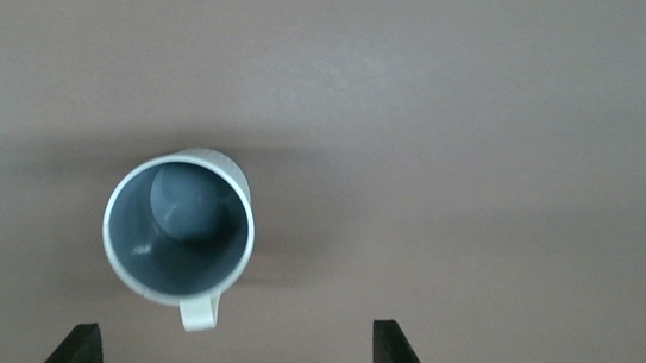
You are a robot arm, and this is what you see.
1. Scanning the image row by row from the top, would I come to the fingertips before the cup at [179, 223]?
No.
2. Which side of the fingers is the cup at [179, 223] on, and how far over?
The arm's lateral step to align the jaws with the cup at [179, 223] is 2.1 in to the left.
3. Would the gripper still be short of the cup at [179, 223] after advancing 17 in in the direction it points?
no
